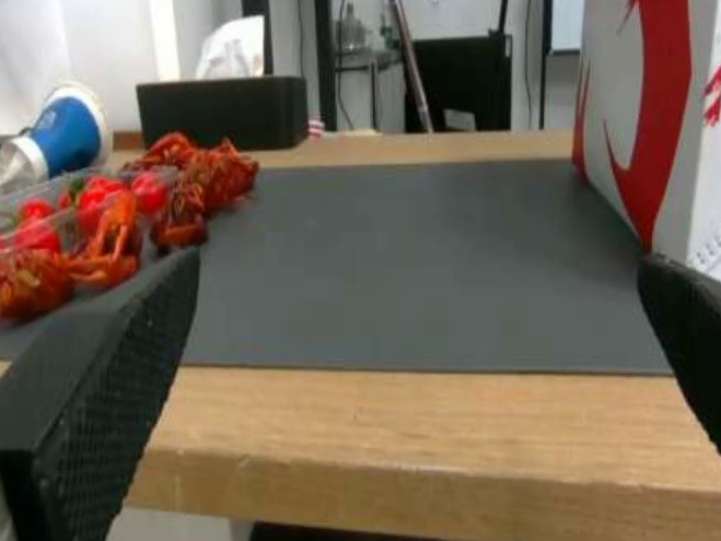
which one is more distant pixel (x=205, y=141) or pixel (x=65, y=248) pixel (x=205, y=141)
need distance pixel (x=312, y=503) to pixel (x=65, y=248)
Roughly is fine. approx. 10 inches
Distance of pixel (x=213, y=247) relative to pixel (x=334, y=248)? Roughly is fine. approx. 4 inches
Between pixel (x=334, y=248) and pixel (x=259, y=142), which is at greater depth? pixel (x=259, y=142)
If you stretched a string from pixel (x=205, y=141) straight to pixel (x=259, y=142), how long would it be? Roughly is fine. approx. 3 inches
